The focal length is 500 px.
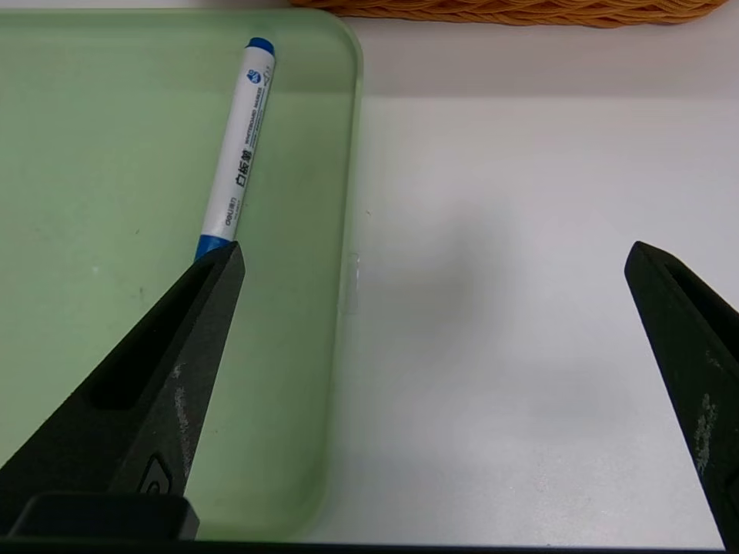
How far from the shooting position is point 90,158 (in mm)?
288

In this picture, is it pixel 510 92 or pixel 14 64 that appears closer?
pixel 510 92

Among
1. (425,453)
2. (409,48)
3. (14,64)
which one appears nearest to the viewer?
(425,453)

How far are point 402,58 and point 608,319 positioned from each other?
0.178 metres

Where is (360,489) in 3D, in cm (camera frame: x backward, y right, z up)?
(-23.3, -0.4, -10.0)

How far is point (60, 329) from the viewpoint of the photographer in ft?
0.878

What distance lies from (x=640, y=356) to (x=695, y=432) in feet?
0.503

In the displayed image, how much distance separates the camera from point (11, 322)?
0.892 ft

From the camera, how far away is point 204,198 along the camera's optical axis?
0.901 feet

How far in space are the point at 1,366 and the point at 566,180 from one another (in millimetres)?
309

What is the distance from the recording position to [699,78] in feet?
0.844

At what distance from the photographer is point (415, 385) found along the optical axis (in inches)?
9.46

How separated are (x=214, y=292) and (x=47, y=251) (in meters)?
0.227

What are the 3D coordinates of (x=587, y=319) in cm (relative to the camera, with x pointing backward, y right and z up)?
(-23.7, 10.5, -2.1)

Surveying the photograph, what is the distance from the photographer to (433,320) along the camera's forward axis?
246 mm

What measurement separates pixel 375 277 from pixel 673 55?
200 mm

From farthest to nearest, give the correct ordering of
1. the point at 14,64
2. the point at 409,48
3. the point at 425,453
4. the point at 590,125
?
1. the point at 14,64
2. the point at 409,48
3. the point at 590,125
4. the point at 425,453

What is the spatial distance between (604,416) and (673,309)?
147mm

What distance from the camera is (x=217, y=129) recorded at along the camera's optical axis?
0.928ft

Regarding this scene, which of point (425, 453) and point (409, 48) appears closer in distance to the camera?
point (425, 453)

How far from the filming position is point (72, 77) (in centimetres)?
30.2

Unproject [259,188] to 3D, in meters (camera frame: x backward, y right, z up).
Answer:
(-0.272, -0.058, 0.047)

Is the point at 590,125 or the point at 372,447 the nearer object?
the point at 372,447
